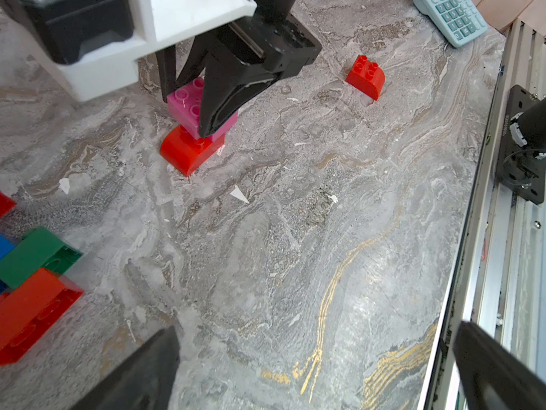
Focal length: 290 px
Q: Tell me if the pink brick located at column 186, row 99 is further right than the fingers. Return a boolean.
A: False
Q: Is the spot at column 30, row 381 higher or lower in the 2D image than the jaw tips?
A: Lower
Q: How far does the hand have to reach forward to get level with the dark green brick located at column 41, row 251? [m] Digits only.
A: 0.075
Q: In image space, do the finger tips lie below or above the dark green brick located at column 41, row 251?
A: Below
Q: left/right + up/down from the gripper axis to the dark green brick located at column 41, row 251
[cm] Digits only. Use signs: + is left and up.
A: (16.9, -3.1)
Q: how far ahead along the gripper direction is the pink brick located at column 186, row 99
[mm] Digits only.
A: 150
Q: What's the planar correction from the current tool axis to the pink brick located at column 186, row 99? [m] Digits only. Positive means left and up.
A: (0.096, 0.038)
